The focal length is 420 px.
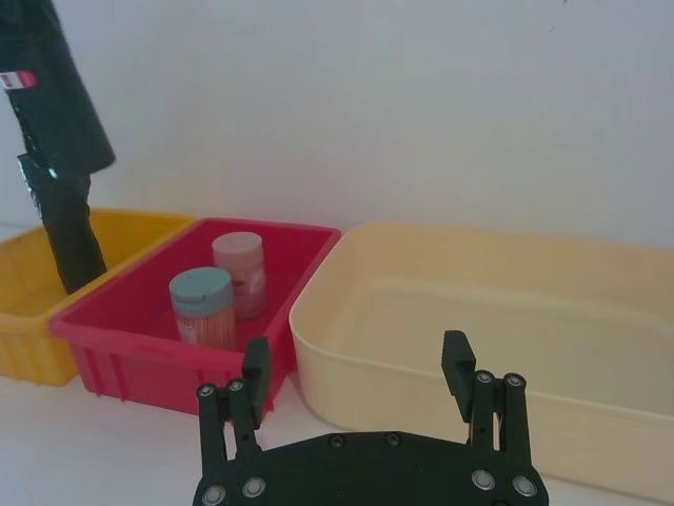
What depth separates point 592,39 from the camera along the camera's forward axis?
0.387 metres

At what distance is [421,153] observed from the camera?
0.486 m

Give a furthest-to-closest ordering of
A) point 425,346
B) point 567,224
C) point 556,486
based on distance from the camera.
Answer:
point 567,224
point 425,346
point 556,486

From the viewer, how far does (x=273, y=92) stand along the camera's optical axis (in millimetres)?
509

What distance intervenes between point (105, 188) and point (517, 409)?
2.183 ft

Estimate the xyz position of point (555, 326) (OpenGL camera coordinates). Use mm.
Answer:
(221, -75, -420)

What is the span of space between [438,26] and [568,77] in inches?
5.46

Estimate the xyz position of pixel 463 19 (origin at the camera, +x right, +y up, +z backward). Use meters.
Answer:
(0.126, 0.235, -0.414)

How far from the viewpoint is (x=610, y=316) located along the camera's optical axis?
41.6cm

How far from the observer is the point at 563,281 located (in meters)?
0.447

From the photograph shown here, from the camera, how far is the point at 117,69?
536 millimetres

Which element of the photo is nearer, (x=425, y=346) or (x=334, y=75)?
(x=425, y=346)

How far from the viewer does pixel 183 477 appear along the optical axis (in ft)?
0.937

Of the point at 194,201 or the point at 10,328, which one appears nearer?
the point at 10,328

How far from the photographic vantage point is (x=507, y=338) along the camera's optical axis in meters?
0.410

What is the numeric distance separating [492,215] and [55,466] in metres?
0.474

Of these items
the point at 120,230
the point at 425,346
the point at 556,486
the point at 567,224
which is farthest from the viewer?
the point at 120,230

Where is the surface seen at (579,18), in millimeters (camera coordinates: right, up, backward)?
(226, 220, -385)

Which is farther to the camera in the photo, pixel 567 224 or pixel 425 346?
pixel 567 224

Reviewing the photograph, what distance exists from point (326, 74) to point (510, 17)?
0.653 ft

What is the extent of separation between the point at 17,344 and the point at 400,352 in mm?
323

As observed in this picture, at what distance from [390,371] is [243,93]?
40.9 centimetres

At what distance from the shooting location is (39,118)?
12.87 inches
